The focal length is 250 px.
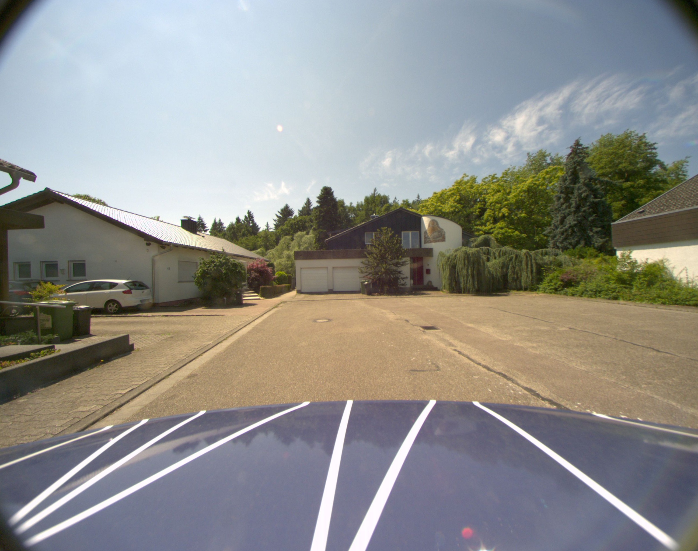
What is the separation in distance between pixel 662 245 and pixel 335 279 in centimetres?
1913

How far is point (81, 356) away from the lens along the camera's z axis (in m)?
4.28

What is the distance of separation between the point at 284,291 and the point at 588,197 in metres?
35.1

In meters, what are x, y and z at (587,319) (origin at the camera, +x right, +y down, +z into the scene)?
(7.98, 1.38, 8.26)

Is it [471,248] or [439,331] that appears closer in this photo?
[439,331]

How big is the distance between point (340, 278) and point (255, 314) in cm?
1026

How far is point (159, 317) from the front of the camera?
11.0 metres

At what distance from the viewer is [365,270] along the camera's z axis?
1882 centimetres

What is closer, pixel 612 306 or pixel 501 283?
pixel 612 306

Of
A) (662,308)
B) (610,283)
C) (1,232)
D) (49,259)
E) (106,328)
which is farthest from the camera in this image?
(49,259)

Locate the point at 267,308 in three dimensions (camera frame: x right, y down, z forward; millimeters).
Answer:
(-4589, 1672, 13551)

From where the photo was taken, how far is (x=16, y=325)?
21.3 ft

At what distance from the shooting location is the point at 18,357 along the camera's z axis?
399cm

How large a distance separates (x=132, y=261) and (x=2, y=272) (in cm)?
726

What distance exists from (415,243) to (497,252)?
6.82 m

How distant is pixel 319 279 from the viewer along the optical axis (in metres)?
20.9

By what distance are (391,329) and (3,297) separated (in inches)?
426

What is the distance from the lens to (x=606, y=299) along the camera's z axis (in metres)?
11.9

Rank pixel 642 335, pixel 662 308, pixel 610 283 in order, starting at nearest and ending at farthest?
pixel 642 335, pixel 662 308, pixel 610 283

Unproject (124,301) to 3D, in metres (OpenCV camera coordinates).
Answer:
(-10.34, 1.04, 11.19)

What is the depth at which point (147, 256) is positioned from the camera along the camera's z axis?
13.4m

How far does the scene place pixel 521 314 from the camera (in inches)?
377

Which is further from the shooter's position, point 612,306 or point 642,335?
point 612,306
